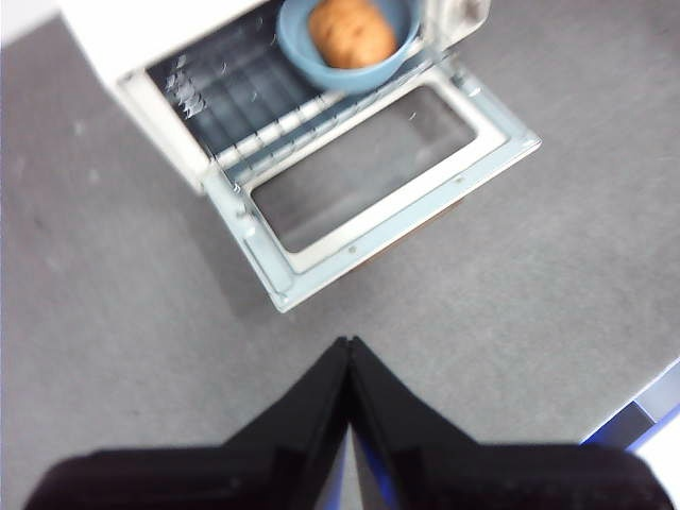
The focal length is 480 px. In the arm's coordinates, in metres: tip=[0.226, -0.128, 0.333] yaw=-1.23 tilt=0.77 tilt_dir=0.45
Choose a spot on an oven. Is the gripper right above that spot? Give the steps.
Oven: pixel (160, 32)
Spot straight below the gripper: (391, 436)
Offset right in the picture: about -0.144 m
Offset up in the picture: about 0.258 m
Picture right, in the arm's axes = (cos(yaw), sin(yaw)) = (cos(-1.23), sin(-1.23)) = (0.334, -0.942)
Picture up, in the arm's axes = (-sin(yaw), cos(yaw)) = (0.942, 0.334)
Move = offset right * picture right + offset up * picture up = -0.144 * (0.334, -0.942) + 0.258 * (0.942, 0.334) = (0.195, 0.222) m
Goal = tip + move = (0.226, -0.128) + (0.195, 0.222) = (0.421, 0.094) m
Length of the move = sqrt(0.195^2 + 0.222^2) = 0.295 m
Lined up (within 0.02 m)? 0.295 >= 0.02, so no
